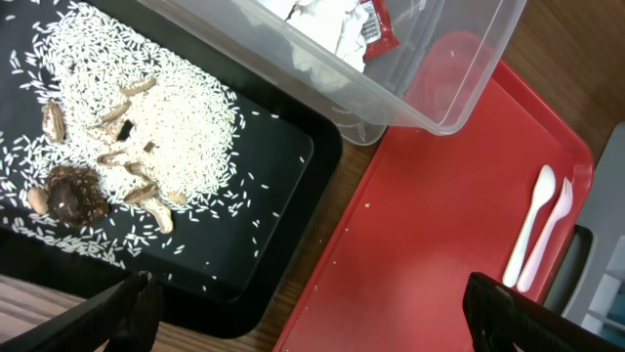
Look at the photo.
my fingertips and the white plastic fork located at (564, 200): how far apart in mm? Tell me briefly. Answer: Around 443 millimeters, I'd say.
Determine if the end effector, advanced 500 millimeters along its pointing direction, would still be short of the red snack wrapper located at (381, 38). Answer: no
what correction lines the end effector up with the red snack wrapper located at (381, 38)? horizontal and vertical
Report lengths in mm. Tell me briefly. Answer: Shift 62 millimeters to the right and 59 millimeters up.
